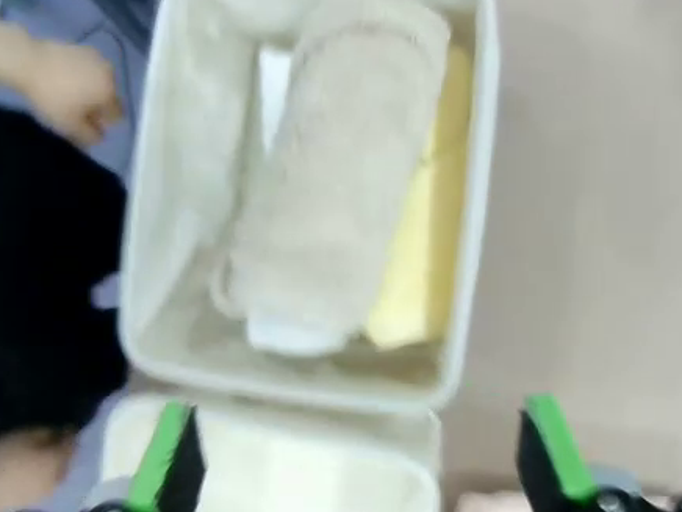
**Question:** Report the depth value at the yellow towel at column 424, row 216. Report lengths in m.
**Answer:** I'd say 0.371 m.

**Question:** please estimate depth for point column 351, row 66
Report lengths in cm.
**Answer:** Looks like 30.3 cm.

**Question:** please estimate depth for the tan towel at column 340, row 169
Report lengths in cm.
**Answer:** I'd estimate 30.2 cm.

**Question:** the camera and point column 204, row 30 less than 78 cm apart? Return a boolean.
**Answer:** True

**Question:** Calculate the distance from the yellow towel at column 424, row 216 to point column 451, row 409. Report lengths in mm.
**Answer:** roughly 169 mm

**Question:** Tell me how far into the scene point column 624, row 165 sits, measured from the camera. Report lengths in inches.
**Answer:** Its depth is about 16.7 in.

